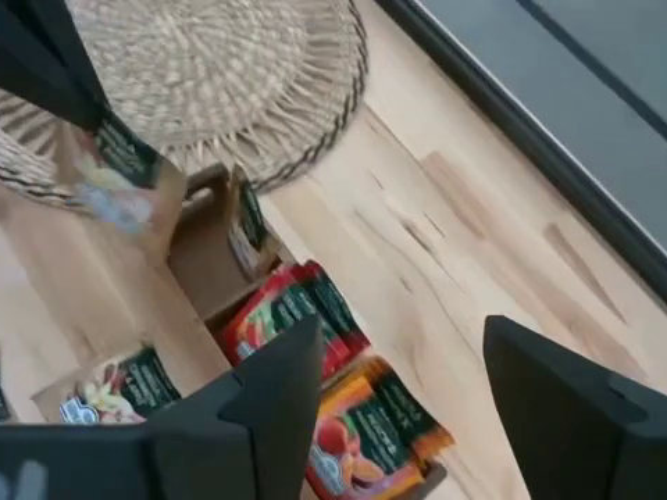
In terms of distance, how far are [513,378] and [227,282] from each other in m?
0.274

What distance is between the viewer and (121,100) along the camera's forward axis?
389 millimetres

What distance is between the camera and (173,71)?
1.332 ft

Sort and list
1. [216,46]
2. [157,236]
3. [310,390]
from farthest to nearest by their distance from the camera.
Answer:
[216,46] > [157,236] > [310,390]

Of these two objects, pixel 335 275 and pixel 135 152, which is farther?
pixel 335 275

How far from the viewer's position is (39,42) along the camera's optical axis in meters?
0.165

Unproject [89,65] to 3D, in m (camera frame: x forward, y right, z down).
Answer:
(0.174, -0.091, -0.069)

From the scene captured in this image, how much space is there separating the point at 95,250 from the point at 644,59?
2.161 metres

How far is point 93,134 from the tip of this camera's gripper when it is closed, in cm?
14.6

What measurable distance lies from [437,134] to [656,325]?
0.256 meters

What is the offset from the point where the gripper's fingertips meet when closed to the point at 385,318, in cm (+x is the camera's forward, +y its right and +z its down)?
(23.8, 2.3, 3.4)

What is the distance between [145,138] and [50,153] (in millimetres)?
70

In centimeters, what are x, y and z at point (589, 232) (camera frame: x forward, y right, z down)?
(39.7, 23.5, -1.6)

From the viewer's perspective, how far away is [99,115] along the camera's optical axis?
176mm

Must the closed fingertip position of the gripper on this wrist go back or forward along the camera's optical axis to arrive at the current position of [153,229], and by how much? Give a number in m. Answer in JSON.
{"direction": "forward", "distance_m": 0.092}

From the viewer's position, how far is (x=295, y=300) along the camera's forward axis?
270 mm

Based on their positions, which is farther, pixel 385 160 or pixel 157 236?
pixel 385 160

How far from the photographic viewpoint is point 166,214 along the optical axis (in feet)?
0.642

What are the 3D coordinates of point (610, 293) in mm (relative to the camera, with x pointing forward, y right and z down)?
(376, 241, 38)

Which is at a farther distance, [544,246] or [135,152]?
[544,246]

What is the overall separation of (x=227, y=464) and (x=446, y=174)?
0.382 m

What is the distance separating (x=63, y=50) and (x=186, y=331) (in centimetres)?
20.5

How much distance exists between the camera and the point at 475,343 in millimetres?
346

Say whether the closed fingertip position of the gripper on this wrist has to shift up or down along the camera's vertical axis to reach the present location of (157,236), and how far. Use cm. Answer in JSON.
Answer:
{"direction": "up", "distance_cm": 2.5}

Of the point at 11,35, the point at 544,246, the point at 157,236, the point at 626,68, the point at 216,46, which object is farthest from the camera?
the point at 626,68

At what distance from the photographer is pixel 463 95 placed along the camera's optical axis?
1.453 feet

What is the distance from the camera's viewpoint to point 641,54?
69.31 inches
